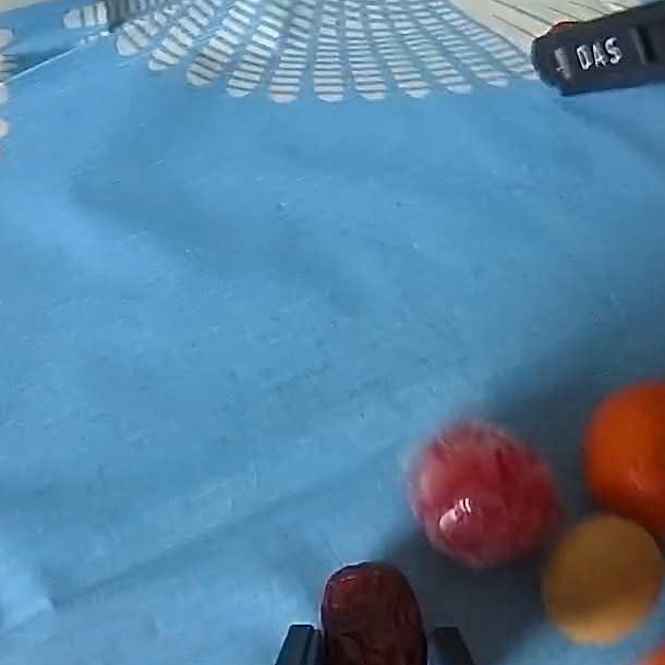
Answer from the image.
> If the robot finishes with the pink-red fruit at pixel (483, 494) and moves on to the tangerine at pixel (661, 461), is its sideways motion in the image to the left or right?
right
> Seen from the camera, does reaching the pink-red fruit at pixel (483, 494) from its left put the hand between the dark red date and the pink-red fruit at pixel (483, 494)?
yes
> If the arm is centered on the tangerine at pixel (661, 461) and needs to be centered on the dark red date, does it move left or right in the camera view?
left
